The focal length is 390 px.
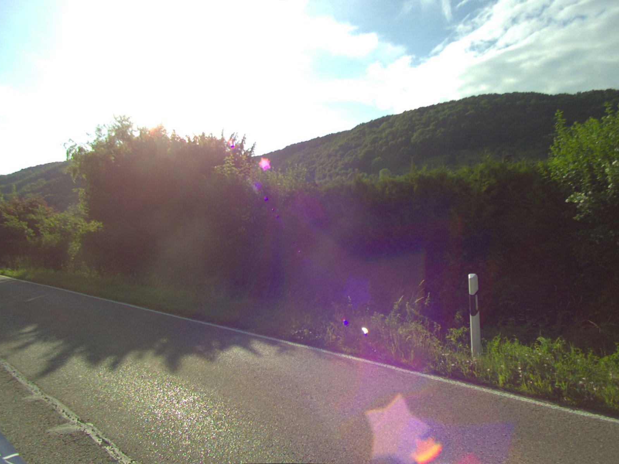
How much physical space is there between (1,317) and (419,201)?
29.4 ft

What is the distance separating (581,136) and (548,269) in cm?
281

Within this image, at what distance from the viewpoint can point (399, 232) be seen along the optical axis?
9480 mm

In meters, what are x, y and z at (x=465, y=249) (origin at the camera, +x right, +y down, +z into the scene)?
(3.37, 0.37, 8.62)

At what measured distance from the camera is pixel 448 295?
830 cm

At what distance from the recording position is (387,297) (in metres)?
9.66

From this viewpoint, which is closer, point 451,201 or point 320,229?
point 451,201

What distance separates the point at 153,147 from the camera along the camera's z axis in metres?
17.0

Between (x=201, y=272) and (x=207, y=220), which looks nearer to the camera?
(x=207, y=220)

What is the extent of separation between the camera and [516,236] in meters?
8.09

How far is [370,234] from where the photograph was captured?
32.4ft

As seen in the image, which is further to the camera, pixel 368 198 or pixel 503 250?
pixel 368 198

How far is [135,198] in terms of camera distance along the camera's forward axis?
52.6 feet

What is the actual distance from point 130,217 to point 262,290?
6837 mm

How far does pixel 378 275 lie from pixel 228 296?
4428 millimetres

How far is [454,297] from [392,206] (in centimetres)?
264

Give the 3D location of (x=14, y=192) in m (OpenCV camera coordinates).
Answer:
(-22.27, -2.92, 27.86)

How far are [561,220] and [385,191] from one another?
380 centimetres

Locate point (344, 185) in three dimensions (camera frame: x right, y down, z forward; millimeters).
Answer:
(988, -1292, 11094)

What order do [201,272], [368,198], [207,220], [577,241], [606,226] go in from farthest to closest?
1. [201,272]
2. [207,220]
3. [368,198]
4. [577,241]
5. [606,226]

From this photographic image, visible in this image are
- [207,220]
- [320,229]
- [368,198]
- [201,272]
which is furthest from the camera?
[201,272]

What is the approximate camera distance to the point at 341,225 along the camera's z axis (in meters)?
10.7

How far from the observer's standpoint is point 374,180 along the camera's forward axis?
10.5 meters
